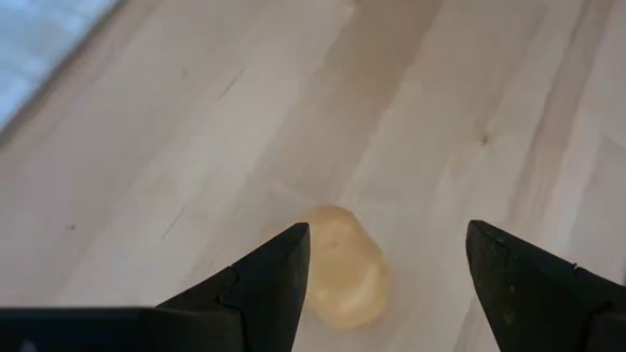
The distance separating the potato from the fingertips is 2 inches.
